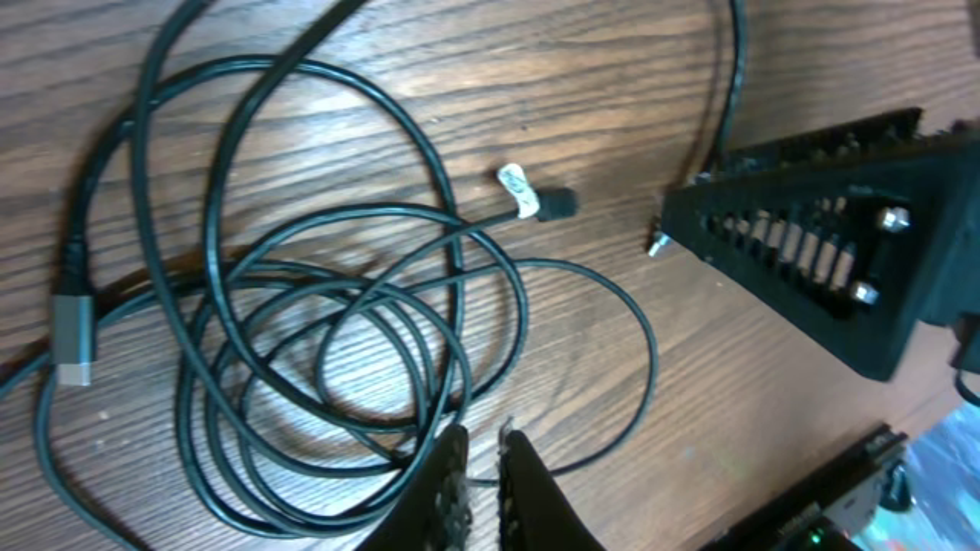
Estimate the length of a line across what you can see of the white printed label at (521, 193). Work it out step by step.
Real span ≈ 2.1 cm
Endpoints: (505, 165), (533, 214)
Span in the image = √((533 − 505)² + (214 − 165)²) = 56 px
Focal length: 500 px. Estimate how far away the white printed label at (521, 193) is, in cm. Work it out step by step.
Distance from the camera = focal length × real span / span in the image = 500 × 2.1 / 56 = 18.8 cm
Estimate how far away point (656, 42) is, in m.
0.21
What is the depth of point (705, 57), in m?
0.22
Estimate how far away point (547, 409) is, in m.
0.25
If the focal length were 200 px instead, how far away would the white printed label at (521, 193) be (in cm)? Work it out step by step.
Distance from the camera = focal length × real span / span in the image = 200 × 2.1 / 56 = 7.5 cm
